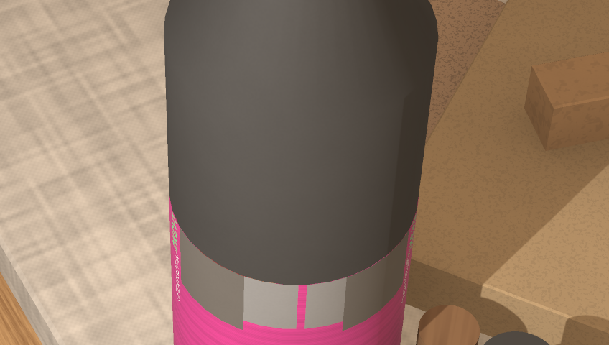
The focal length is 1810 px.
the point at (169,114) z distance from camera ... 23.4 in.
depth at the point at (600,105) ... 29.5 in.
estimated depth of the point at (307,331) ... 24.8 in.
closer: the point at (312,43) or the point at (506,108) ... The point at (312,43).
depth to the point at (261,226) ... 23.2 in.
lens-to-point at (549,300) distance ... 28.0 in.
